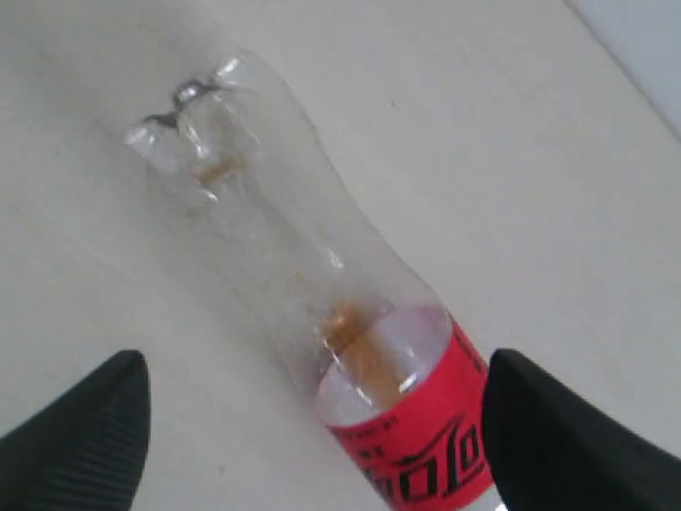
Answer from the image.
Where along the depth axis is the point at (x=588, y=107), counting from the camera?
About 27.4cm from the camera.
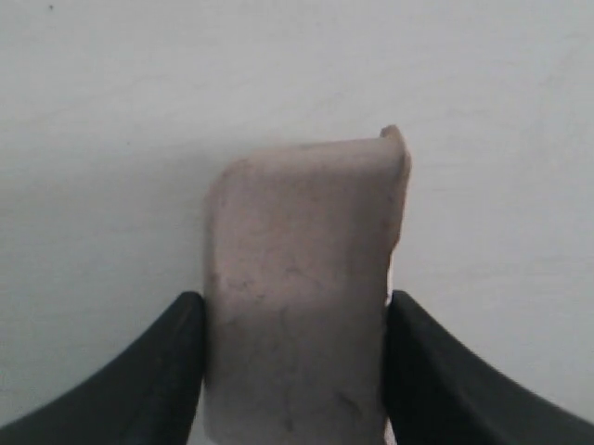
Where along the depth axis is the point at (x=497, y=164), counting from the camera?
About 17.4cm from the camera.
